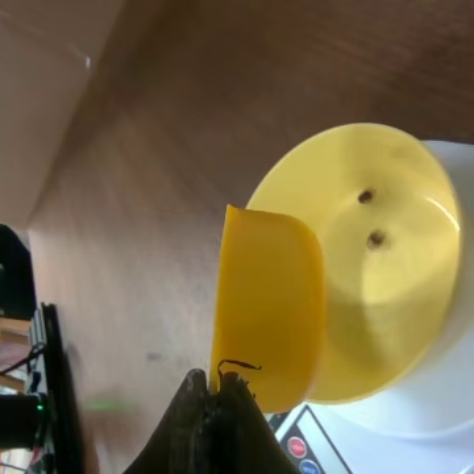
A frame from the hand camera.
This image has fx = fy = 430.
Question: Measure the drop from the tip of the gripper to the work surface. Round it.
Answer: ~7 inches

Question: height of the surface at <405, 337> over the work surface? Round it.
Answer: ~2 inches

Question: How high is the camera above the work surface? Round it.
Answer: ~9 inches

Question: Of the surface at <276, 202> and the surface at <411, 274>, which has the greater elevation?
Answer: the surface at <276, 202>

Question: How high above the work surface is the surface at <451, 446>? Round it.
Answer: ~1 inch

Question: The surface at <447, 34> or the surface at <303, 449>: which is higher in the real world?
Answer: the surface at <303, 449>

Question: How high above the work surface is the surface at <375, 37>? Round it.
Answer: ~0 inches

